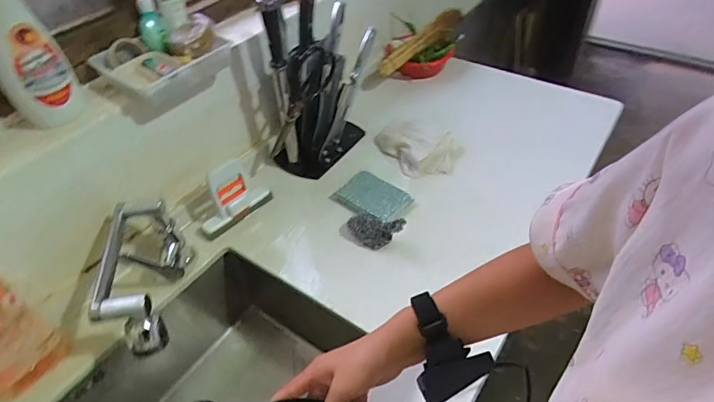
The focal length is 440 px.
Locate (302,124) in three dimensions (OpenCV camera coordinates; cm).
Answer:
(-10.8, -15.2, 88.0)

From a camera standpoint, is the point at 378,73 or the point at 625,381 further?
the point at 378,73

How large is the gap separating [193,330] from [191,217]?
8.29 inches

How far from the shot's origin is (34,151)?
0.649 metres

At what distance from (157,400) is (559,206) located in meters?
0.791

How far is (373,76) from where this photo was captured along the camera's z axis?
109.2cm

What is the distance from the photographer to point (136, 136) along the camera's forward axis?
2.402 ft

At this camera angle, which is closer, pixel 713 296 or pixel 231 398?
pixel 713 296

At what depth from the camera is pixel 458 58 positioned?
3.716 feet

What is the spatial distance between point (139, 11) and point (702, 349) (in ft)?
2.709

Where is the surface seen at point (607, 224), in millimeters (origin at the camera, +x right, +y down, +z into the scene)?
(171, 16, 297)

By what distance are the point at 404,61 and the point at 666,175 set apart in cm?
96.2

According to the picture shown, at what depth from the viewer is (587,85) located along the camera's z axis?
91.86 inches

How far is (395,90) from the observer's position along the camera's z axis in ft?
3.718

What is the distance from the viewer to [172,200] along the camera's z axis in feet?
2.737

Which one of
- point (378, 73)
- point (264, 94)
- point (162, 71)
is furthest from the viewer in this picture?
point (378, 73)

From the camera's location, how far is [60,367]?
666mm

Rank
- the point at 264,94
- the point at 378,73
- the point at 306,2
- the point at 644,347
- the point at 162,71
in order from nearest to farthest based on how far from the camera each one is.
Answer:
the point at 644,347, the point at 162,71, the point at 306,2, the point at 264,94, the point at 378,73

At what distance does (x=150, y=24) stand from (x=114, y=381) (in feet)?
1.974

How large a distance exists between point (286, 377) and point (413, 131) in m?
0.560

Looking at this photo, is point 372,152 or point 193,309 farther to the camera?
point 372,152

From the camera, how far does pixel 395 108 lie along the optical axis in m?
1.071

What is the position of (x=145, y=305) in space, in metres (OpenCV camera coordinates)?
(-0.276, 0.137, 0.592)
